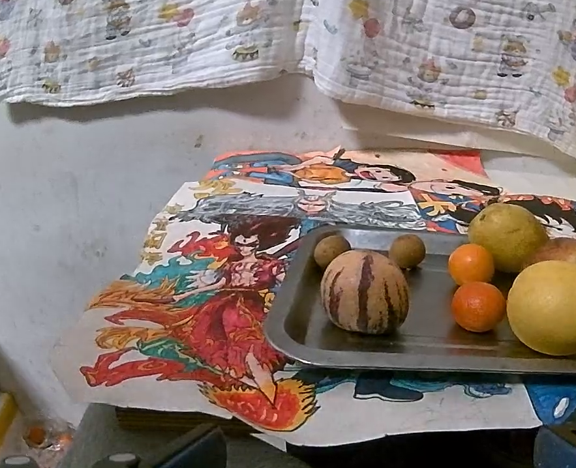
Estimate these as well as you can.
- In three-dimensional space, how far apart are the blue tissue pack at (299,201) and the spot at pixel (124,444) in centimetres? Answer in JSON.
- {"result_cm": null}
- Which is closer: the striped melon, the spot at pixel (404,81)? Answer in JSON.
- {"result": "striped melon"}
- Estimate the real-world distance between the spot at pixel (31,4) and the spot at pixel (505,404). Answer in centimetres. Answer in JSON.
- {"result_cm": 79.1}
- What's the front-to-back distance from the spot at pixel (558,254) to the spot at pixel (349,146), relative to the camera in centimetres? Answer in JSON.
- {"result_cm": 41.2}
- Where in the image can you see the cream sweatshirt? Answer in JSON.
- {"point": null}
